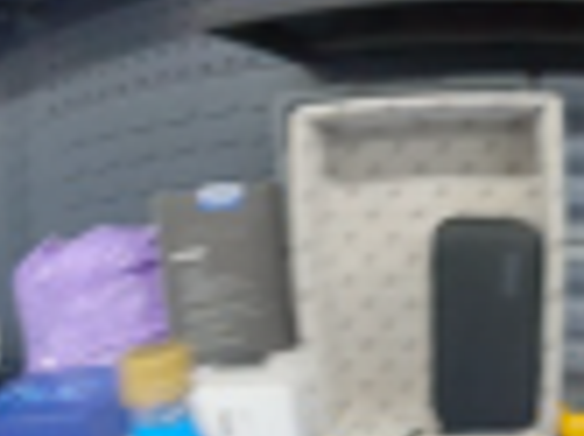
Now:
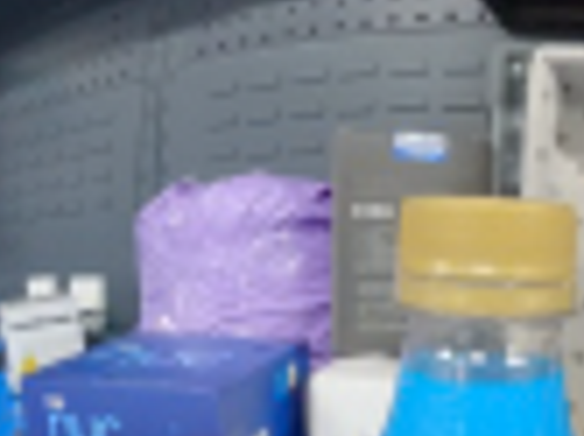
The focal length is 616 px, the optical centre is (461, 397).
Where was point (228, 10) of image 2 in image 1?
[71, 70]
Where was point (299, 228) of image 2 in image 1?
[138, 271]
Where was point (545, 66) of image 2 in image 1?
[304, 123]
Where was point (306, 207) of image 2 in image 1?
[141, 254]
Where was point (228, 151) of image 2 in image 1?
[83, 196]
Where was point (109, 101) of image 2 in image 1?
out of view
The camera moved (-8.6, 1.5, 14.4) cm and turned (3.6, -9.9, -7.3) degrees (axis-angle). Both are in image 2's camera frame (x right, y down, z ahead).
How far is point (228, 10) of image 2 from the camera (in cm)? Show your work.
Same point in image 1: (71, 70)
Lens distortion: too large to triangulate
Depth by eye ≈ 71.1 cm
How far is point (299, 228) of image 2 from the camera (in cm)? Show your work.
Same point in image 1: (138, 271)
Lens distortion: too large to triangulate
Depth by eye ≈ 53.2 cm
